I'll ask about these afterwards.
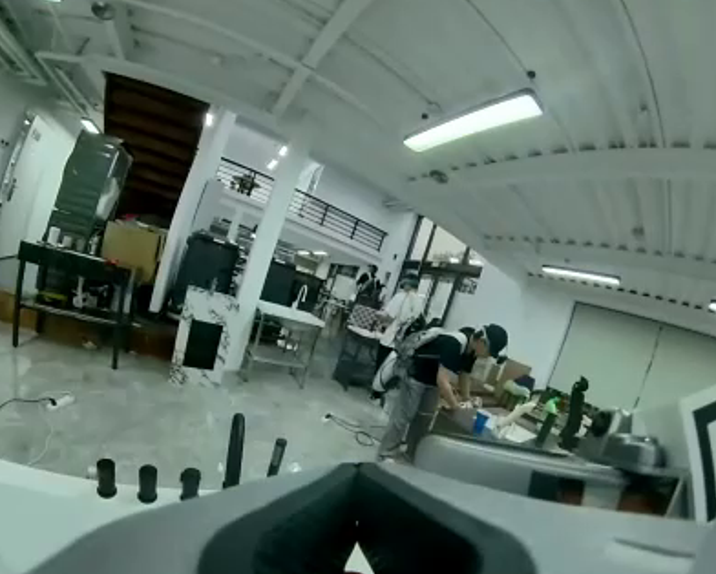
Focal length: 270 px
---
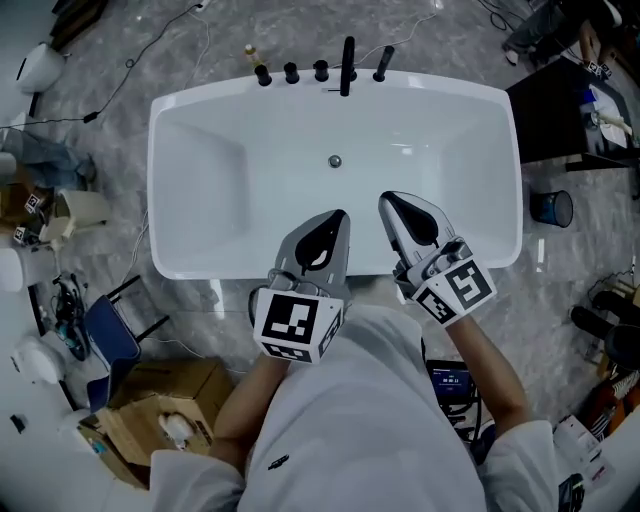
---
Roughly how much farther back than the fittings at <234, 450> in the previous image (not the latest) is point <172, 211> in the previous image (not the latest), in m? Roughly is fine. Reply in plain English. Along the optical axis, point <172, 211> in the previous image (not the latest) is offset behind the fittings at <234, 450> in the previous image (not the latest) by 3.3 m.
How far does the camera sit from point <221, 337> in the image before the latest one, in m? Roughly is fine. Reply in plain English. The distance from the camera to point <221, 337> in the image before the latest one is 2.2 m.
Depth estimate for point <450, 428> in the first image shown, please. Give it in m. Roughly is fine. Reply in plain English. The camera sees point <450, 428> in the first image shown at a depth of 1.2 m.
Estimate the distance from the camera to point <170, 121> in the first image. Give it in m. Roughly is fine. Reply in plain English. The photo places point <170, 121> in the first image at a depth of 2.8 m.
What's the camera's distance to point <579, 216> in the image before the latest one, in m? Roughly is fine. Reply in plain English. The camera sees point <579, 216> in the image before the latest one at a depth of 2.7 m.
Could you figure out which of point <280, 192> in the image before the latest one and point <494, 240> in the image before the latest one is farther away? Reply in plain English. When point <280, 192> in the image before the latest one and point <494, 240> in the image before the latest one are compared by camera distance, the farther is point <494, 240> in the image before the latest one.
